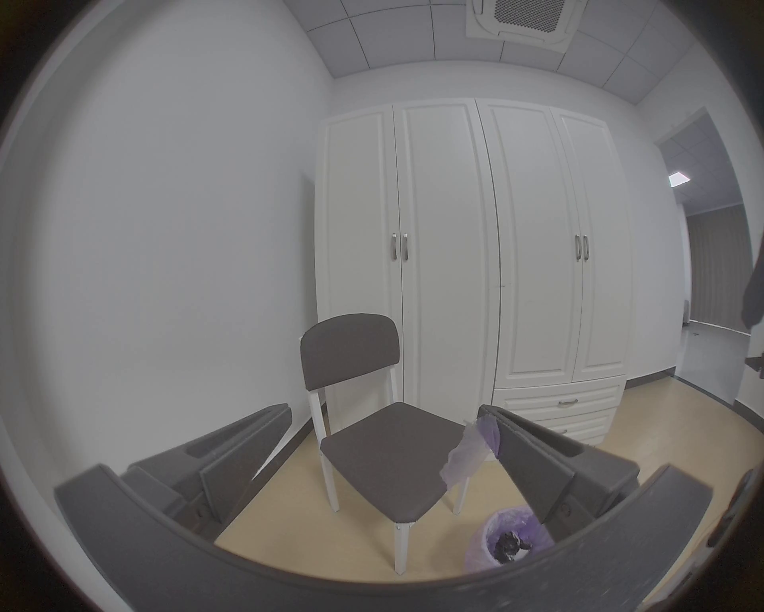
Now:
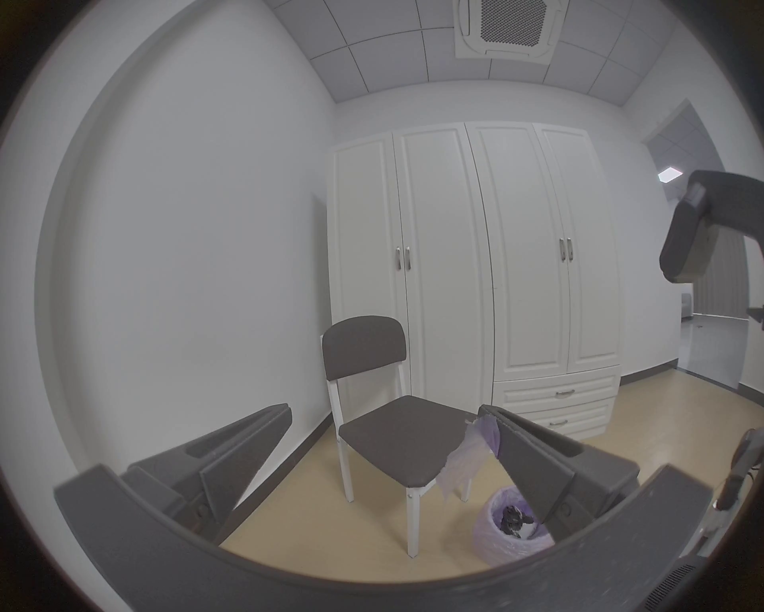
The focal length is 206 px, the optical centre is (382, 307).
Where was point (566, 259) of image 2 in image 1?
[581, 258]
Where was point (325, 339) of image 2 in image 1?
[304, 342]
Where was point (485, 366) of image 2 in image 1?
[486, 372]
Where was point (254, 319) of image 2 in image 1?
[228, 314]
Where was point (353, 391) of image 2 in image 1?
[340, 394]
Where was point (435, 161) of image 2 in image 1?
[441, 138]
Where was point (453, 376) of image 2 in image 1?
[450, 381]
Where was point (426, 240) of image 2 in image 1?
[427, 227]
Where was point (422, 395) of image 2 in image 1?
[415, 403]
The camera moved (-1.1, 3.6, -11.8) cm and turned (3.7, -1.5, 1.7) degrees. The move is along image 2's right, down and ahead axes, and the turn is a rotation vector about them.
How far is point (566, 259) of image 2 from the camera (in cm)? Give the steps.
Match in image 1: (581, 258)
Lens distortion: too large to triangulate
Estimated depth: about 76.2 cm
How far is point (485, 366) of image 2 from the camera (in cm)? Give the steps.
Match in image 1: (486, 372)
Lens distortion: too large to triangulate
Estimated depth: about 88.8 cm
